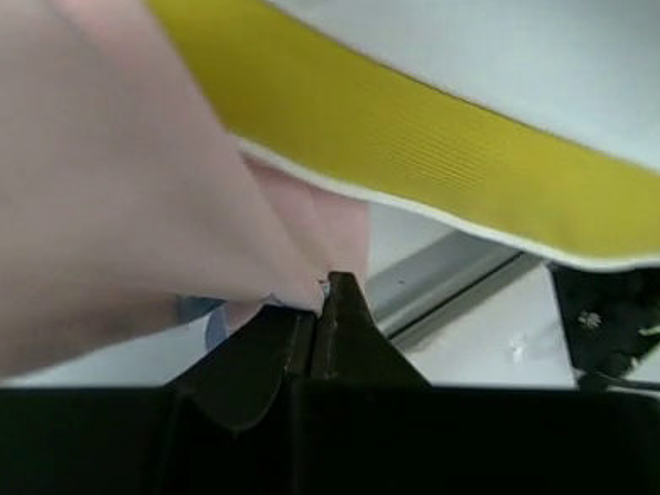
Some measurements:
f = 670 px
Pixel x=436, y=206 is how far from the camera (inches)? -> 5.8 in
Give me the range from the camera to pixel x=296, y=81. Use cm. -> 13.3 cm
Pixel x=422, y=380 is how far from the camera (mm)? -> 85 mm
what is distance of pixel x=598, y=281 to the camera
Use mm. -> 415 mm
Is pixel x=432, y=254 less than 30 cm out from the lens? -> no
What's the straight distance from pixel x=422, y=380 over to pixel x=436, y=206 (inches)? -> 2.7 in
